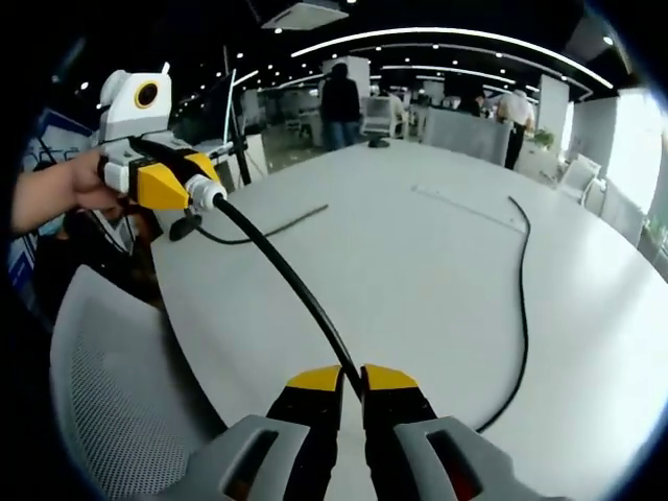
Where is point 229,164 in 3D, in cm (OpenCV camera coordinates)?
(-101.2, -83.5, 163.2)

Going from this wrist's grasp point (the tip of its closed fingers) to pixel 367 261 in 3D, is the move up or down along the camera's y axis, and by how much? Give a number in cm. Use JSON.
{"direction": "up", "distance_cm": 5.8}

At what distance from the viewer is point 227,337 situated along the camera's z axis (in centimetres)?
23.6

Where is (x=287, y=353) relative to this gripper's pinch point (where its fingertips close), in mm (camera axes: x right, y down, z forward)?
(-66, 42, 97)

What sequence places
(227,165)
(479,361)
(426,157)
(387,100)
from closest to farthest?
(479,361) → (426,157) → (227,165) → (387,100)

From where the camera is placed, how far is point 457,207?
452mm

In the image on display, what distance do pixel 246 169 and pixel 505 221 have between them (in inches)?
33.47

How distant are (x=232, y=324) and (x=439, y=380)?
254mm

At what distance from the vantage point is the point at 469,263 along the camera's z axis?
0.311 metres

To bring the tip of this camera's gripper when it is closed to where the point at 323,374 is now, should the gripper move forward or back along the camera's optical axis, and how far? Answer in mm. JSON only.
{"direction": "back", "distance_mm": 35}

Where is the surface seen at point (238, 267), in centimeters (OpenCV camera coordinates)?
(-17.4, 1.4, 33.6)

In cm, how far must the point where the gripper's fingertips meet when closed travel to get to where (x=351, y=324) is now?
12.4

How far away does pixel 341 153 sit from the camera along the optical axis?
2.706ft

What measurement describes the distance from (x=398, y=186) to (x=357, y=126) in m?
2.716

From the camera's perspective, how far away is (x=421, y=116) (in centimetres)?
387.0

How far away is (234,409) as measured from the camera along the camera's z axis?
168mm

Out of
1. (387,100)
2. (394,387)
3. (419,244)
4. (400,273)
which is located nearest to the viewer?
(394,387)

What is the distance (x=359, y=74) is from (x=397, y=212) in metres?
5.324

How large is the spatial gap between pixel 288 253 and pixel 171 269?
253 millimetres

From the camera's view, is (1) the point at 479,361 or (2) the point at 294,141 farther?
(2) the point at 294,141

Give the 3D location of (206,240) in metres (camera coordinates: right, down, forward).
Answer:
(-0.294, -0.040, 0.406)

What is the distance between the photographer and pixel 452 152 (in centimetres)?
86.5

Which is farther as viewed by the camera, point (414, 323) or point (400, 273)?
point (400, 273)

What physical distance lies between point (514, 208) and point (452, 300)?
0.414m

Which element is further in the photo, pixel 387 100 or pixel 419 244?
pixel 387 100

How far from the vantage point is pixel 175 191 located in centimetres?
9.9

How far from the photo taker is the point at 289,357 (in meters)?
0.219
